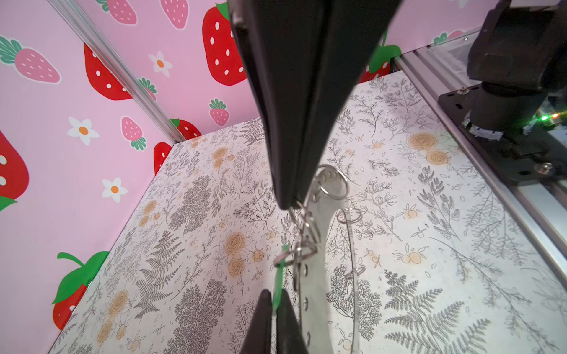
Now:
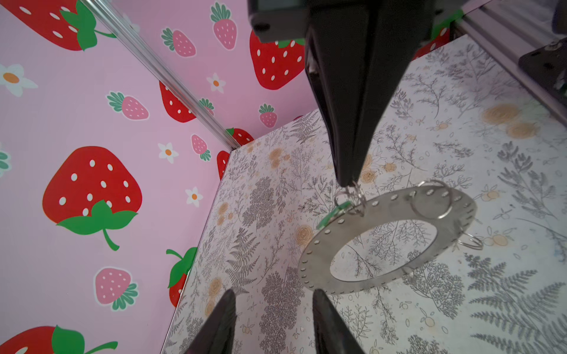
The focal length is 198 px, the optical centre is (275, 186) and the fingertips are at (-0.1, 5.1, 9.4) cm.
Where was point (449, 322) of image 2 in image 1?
[365, 344]
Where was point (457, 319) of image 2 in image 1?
[372, 340]
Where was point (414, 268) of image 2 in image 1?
[338, 284]
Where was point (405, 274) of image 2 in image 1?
[329, 290]
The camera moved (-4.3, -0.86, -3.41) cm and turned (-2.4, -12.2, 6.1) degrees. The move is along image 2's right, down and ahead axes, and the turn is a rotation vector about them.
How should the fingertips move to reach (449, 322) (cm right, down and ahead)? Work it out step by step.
Match in image 1: (365, 344)
Lens distortion: small
With the camera's turn undone = (365, 344) rotated by (2.4, 12.2, -6.1) degrees = (437, 338)
Disparity in y = 338 − 322 = 16 px
Pixels from centre = 338 − 186 = 152 px
Depth = (focal length × move down − pixels from centre × move ahead) / disparity = (198 × (-0.86) − 152 × (-3.41)) / 16 = (-170.28 − (-518.32)) / 16 = 348.04 / 16 = 21.8 cm
Right of the camera ≈ 19.4 cm
Down from the camera ≈ 14.0 cm
Offset = (right, down, depth) − fingertips = (19.4, 14.0, 21.8) − (-0.1, 5.1, 9.4) = (19.5, 8.9, 12.4) cm
Between the fingers? no
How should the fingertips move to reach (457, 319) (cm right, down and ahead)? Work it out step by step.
Match in image 1: (372, 340)
Lens distortion: small
With the camera's turn undone = (372, 340) rotated by (2.4, 12.2, -6.1) degrees = (445, 334)
Disparity in y = 334 − 319 = 15 px
Pixels from centre = 334 − 186 = 148 px
Depth = (focal length × move down − pixels from centre × move ahead) / disparity = (198 × (-0.86) − 148 × (-3.41)) / 15 = (-170.28 − (-504.68)) / 15 = 334.4 / 15 = 22.3 cm
Right of the camera ≈ 20.7 cm
Down from the camera ≈ 14.0 cm
Offset = (right, down, depth) − fingertips = (20.7, 14.0, 22.3) − (-0.1, 5.1, 9.4) = (20.8, 8.9, 12.9) cm
Between the fingers? no
